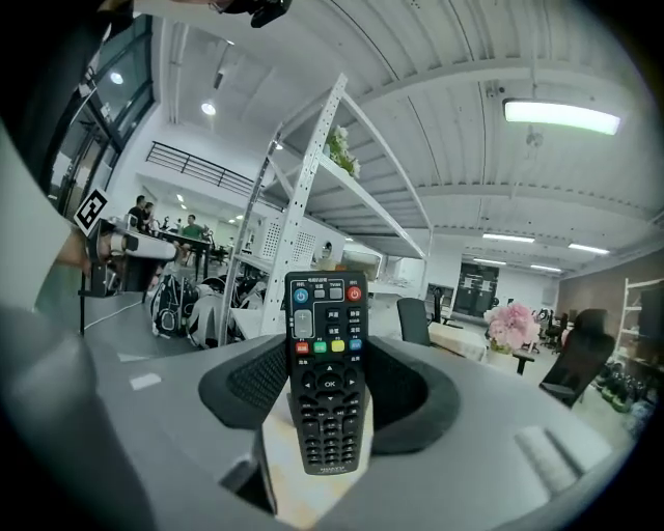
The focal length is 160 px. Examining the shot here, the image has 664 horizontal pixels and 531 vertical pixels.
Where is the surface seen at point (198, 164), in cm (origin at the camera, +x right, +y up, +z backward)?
(-493.8, 368.2, -444.3)

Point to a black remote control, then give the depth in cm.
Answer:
(328, 363), 9.7 cm

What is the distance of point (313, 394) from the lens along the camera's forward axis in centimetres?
9.3

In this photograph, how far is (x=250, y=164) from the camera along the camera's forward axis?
5.678m

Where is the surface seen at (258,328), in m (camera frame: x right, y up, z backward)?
(-0.374, -0.370, -0.776)

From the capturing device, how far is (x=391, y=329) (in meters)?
1.330

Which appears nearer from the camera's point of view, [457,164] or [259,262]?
[259,262]

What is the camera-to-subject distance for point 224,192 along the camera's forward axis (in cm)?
536.6

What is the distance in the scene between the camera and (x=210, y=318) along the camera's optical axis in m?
0.863

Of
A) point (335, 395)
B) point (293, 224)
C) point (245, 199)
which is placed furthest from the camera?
point (245, 199)

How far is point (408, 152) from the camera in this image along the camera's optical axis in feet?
6.167

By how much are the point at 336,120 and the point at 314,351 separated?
106.2cm

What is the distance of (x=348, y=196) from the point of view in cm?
77.1

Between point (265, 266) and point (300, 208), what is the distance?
0.252 meters

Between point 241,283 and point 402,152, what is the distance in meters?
2.910

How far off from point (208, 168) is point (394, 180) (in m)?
6.995

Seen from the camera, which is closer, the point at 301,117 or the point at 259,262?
the point at 259,262

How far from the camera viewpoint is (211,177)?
4.916m
